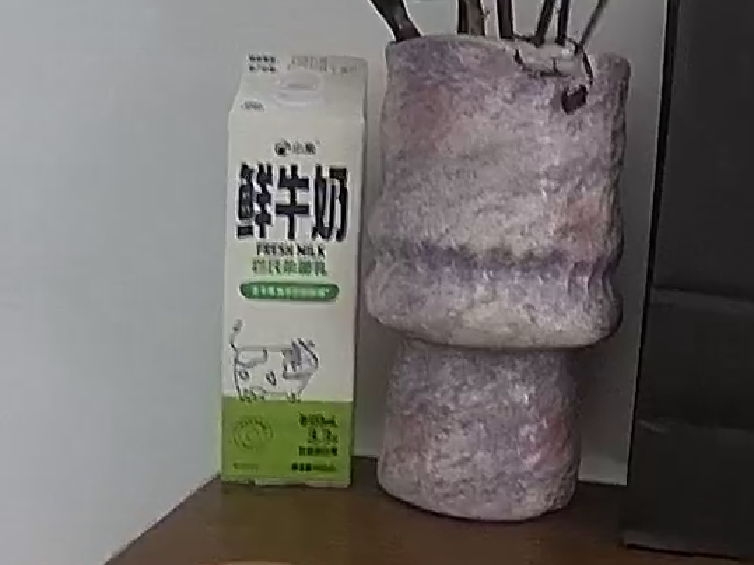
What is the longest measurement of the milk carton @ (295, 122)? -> 23.4 centimetres.
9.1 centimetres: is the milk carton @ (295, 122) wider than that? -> No.
